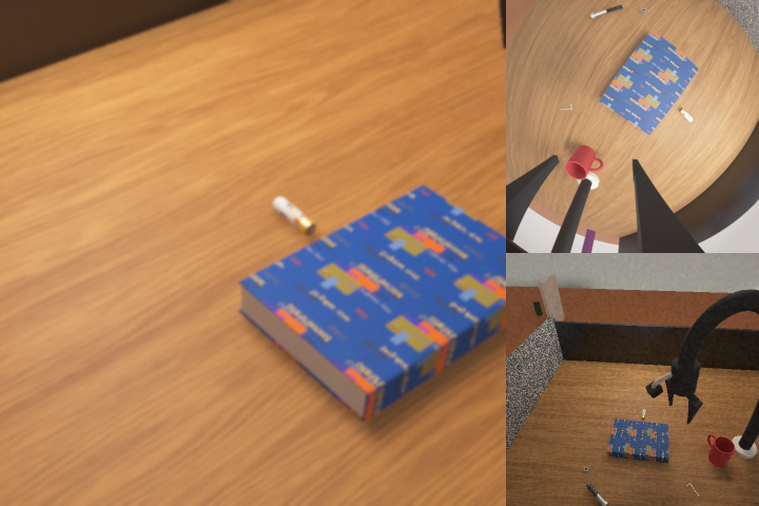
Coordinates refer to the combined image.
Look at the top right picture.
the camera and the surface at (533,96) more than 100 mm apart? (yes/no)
yes

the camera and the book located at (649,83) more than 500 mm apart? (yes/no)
no

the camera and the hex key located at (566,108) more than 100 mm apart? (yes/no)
yes

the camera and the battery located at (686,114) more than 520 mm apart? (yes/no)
no

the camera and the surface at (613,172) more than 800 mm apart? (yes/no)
no

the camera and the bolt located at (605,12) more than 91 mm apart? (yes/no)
yes

